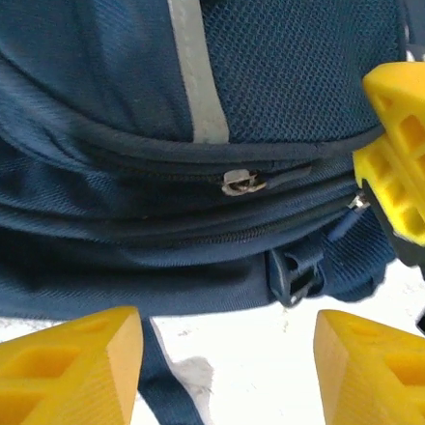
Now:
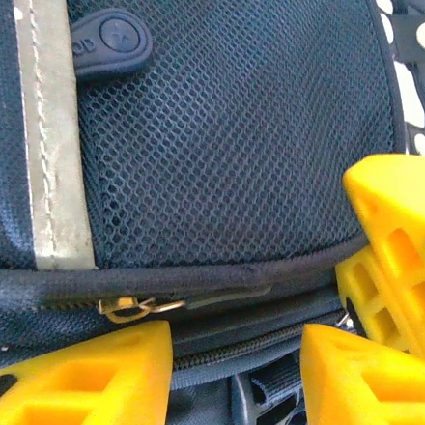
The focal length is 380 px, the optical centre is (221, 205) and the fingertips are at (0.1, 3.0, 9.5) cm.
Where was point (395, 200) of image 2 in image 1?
[407, 93]
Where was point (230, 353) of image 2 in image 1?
[280, 225]
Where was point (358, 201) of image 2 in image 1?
[376, 99]
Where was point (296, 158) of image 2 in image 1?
[336, 65]
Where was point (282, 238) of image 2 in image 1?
[333, 125]
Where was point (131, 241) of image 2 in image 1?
[245, 125]
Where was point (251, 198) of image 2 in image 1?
[311, 95]
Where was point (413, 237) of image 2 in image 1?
[422, 119]
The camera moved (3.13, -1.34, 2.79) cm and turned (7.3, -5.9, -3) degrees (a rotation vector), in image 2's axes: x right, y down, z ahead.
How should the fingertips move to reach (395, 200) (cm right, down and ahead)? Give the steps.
Match in image 1: (407, 93)
Lens distortion: small
Without the rotation = (407, 93) rotated by (-7.3, 5.9, 3) degrees = (457, 150)
Disparity in x = 457 - 395 = 62 px
Pixels from centre = 457 - 221 = 236 px
Depth = (focal length * move right - pixels from centre * move ahead) / disparity = (380 * 3.13 - 236 * 2.79) / 62 = (1189.4 - 658.44) / 62 = 530.96 / 62 = 8.6 cm
Right of the camera = (x - centre x) * depth / focal length = (395 - 221) * 8.6 / 380 = 3.9 cm
Down from the camera = (y - centre y) * depth / focal length = (200 - 205) * 8.6 / 380 = -0.1 cm
From the fingertips = (right, down, depth) - fingertips = (3.9, -0.1, 8.6) - (0.1, 3.0, 9.5) = (3.8, -3.1, -0.9) cm
Between the fingers? no
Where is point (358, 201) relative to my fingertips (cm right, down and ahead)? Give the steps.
Match in image 1: (376, 99)
Lens distortion: small
Without the rotation = (376, 99) rotated by (-7.3, 5.9, 3) degrees = (423, 155)
Disparity in x = 423 - 358 = 65 px
Pixels from centre = 423 - 221 = 202 px
Depth = (focal length * move right - pixels from centre * move ahead) / disparity = (380 * 3.13 - 202 * 2.79) / 65 = (1189.4 - 563.58) / 65 = 625.82 / 65 = 9.6 cm
Right of the camera = (x - centre x) * depth / focal length = (358 - 221) * 9.6 / 380 = 3.5 cm
Down from the camera = (y - centre y) * depth / focal length = (201 - 205) * 9.6 / 380 = -0.1 cm
From the fingertips = (right, down, depth) - fingertips = (3.5, -0.1, 9.6) - (0.1, 3.0, 9.5) = (3.4, -3.1, 0.1) cm
Between the fingers? no
